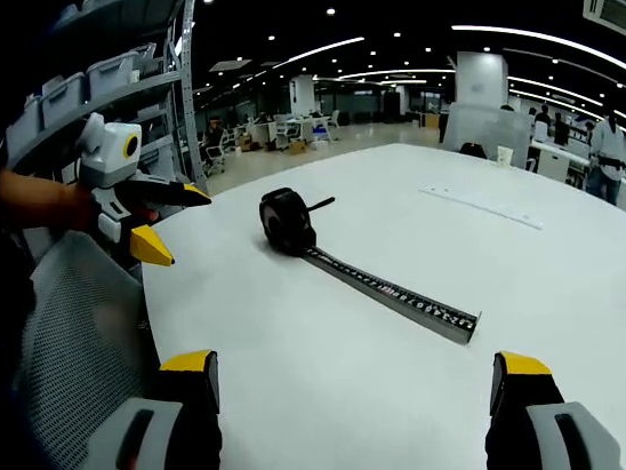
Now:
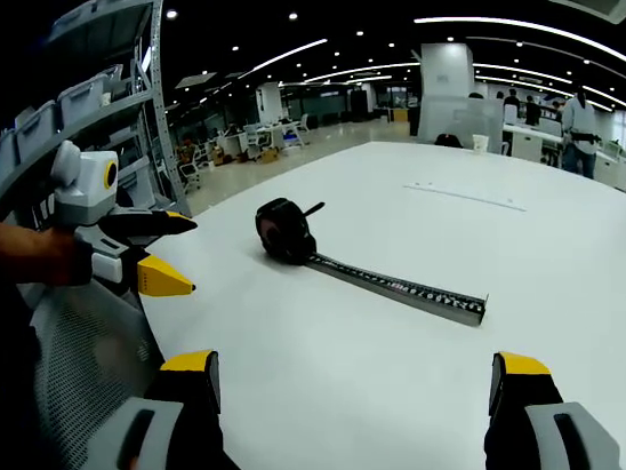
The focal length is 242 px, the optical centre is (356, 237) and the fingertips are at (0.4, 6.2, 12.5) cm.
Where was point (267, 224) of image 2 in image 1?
[270, 212]
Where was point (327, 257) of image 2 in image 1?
[324, 252]
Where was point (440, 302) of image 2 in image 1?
[429, 313]
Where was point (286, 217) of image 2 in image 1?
[287, 207]
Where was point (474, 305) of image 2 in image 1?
[465, 321]
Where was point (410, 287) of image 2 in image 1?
[401, 293]
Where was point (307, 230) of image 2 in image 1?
[308, 222]
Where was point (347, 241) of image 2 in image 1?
[349, 239]
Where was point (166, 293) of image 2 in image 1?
[150, 260]
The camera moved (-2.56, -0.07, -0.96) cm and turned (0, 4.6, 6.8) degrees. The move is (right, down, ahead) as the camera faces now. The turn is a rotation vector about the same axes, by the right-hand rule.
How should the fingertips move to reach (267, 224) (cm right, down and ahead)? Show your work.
In image 1: (270, 212)
Lens distortion: small
Corrected for the turn = (270, 212) rotated by (0, -4.6, -6.8) degrees = (245, 223)
Shift in x = 245 - 267 = -22 px
Pixels from centre = 245 - 356 = -111 px
Depth = (focal length * move right - pixels from centre * move ahead) / shift = (242 * (-2.56) - (-111) * (-0.96)) / (-22) = (-619.52 - 106.56) / (-22) = -726.08 / (-22) = 33.0 cm
Right of the camera: about -12.8 cm
Down from the camera: about -1.8 cm
From the fingertips = (right, down, depth) - fingertips = (-12.8, -1.8, 33.0) - (0.4, 6.2, 12.5) = (-13.2, -8.0, 20.5) cm
Between the fingers? no
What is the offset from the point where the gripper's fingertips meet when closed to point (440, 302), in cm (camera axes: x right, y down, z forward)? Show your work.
In image 1: (429, 313)
Lens distortion: small
Corrected for the turn = (429, 313) rotated by (0, -4.6, -6.8) degrees = (417, 303)
Shift in x = 417 - 440 = -23 px
Pixels from centre = 417 - 356 = 61 px
Depth = (focal length * move right - pixels from centre * move ahead) / shift = (242 * (-2.56) - 61 * (-0.96)) / (-23) = (-619.52 - (-58.56)) / (-23) = -560.96 / (-23) = 24.4 cm
Right of the camera: about 9.0 cm
Down from the camera: about 7.0 cm
From the fingertips = (right, down, depth) - fingertips = (9.0, 7.0, 24.4) - (0.4, 6.2, 12.5) = (8.6, 0.8, 11.9) cm
Between the fingers? no
